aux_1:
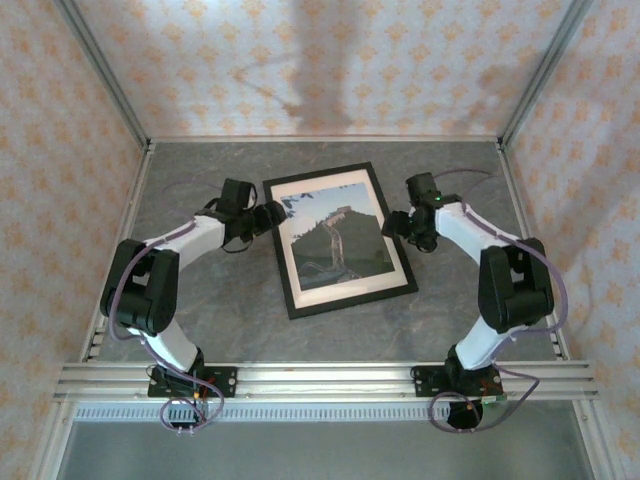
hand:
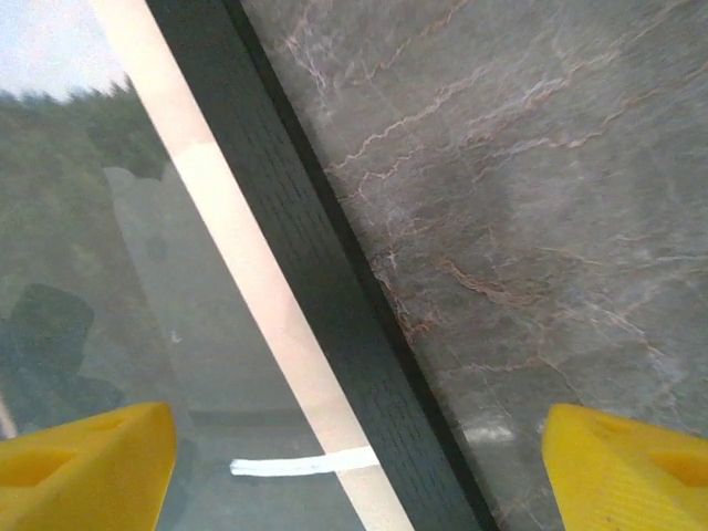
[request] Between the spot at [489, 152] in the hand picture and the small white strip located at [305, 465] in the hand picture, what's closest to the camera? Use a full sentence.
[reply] In the depth comparison of the spot at [489, 152] in the hand picture and the small white strip located at [305, 465] in the hand picture, the closer one is the spot at [489, 152] in the hand picture.
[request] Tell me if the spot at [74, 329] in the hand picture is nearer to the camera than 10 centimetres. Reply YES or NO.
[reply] NO
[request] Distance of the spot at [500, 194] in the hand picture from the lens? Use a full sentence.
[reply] The camera is separated from the spot at [500, 194] in the hand picture by 12.3 centimetres.
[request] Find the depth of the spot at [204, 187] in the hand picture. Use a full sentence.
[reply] The image puts the spot at [204, 187] in the hand picture at a depth of 14.3 centimetres.
